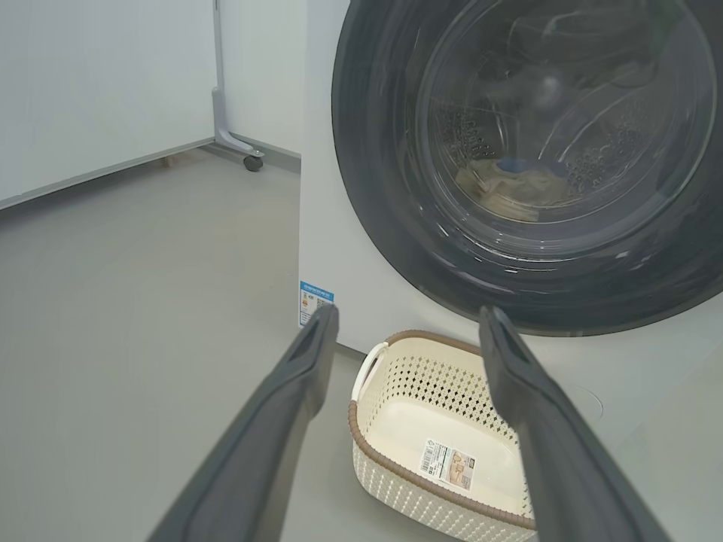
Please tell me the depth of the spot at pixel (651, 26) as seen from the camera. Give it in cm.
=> ~29.4cm
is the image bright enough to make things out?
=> Yes, evenly lit
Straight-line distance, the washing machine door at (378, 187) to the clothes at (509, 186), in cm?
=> ~16.7cm
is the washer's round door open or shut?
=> The door is shut.
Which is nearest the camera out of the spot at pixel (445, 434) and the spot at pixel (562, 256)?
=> the spot at pixel (562, 256)
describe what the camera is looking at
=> A gripper's two grey fingers point toward a cream basket with a brown rim, on a grey floor in front of a white front-loading washing machine.
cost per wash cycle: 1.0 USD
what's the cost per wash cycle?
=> 1.0 USD
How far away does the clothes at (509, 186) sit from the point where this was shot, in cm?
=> ~44.4cm
